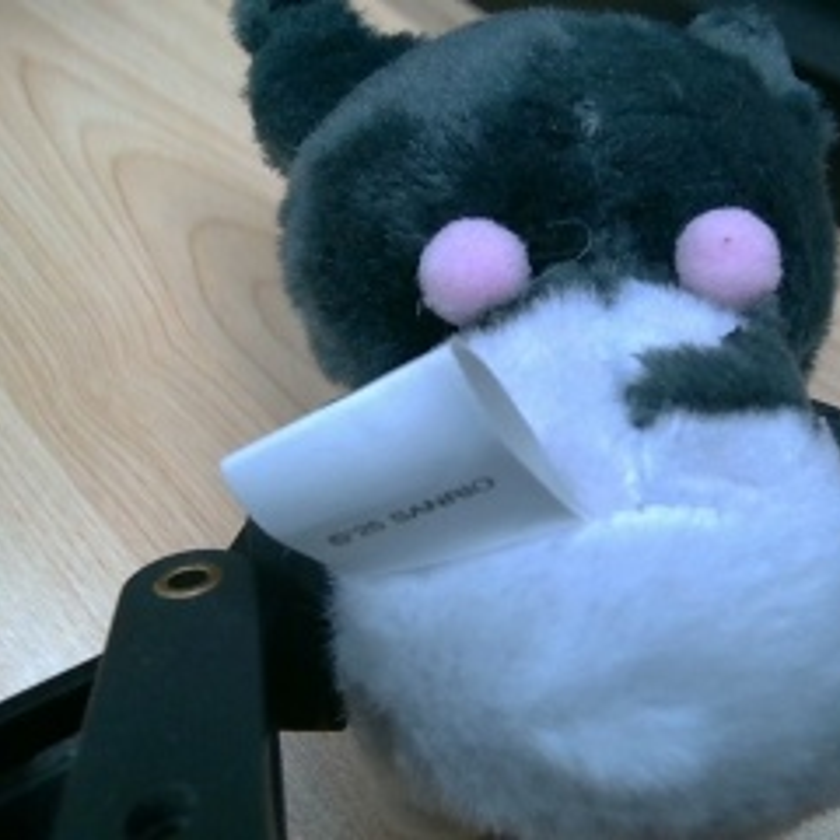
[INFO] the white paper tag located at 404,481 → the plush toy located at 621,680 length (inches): 1
